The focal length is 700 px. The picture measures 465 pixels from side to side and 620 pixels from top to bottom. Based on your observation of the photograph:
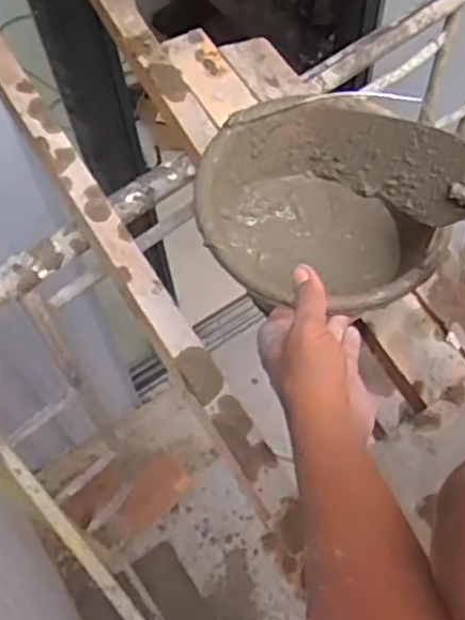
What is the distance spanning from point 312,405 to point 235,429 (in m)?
0.255

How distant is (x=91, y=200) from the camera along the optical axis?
2.769 feet

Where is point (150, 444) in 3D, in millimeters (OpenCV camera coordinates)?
(-278, 458, 2468)

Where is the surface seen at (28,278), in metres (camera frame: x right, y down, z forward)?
(-0.248, -0.040, 0.876)

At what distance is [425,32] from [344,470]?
0.916 m

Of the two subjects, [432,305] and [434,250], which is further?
[432,305]

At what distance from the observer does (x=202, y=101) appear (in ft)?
3.013

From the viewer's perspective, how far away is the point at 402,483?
680 mm

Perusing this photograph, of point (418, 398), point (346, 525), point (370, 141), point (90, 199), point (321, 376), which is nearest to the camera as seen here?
point (346, 525)

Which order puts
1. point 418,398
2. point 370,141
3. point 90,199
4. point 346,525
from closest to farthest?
point 346,525, point 370,141, point 418,398, point 90,199

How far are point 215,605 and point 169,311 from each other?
5.974 ft

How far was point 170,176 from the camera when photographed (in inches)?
36.59

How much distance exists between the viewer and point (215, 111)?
2.960ft

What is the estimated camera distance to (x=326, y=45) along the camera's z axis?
2181 millimetres

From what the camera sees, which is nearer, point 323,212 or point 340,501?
point 340,501

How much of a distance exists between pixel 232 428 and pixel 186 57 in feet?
1.742

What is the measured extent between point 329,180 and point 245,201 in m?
0.106

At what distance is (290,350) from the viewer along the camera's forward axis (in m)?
0.500

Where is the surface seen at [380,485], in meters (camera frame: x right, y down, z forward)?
(0.092, 0.108, 0.432)

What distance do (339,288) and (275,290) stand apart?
4.55 inches

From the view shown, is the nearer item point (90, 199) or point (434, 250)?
point (434, 250)

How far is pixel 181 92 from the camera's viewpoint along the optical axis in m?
0.913

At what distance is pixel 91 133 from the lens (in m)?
1.524
